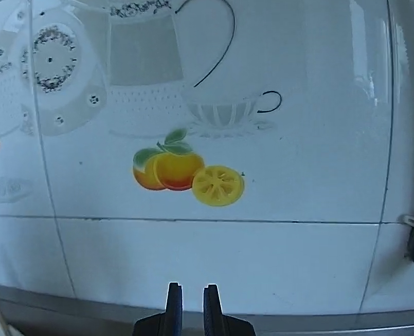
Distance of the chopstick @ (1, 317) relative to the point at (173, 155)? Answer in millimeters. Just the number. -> 217
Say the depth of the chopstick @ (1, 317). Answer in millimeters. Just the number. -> 215
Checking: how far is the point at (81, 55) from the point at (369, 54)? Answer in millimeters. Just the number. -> 251
